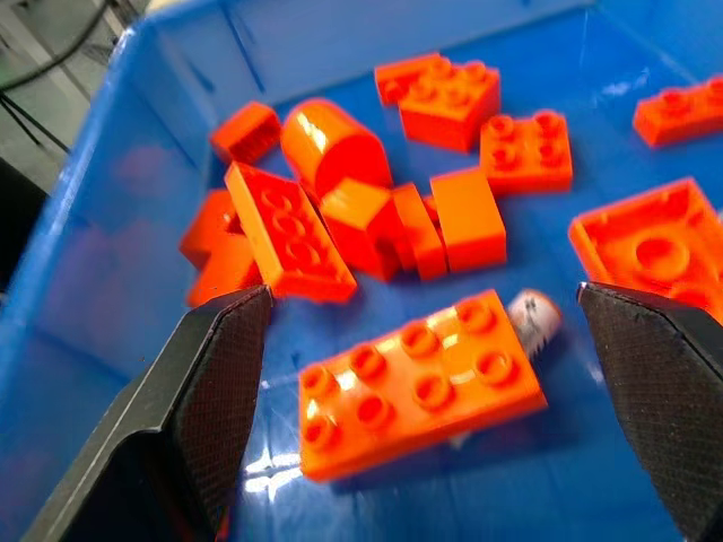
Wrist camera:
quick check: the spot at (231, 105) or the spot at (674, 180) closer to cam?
the spot at (674, 180)
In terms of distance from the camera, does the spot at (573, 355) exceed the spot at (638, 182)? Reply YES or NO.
NO
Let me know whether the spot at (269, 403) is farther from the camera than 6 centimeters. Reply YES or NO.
YES
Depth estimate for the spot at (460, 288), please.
14.4 centimeters
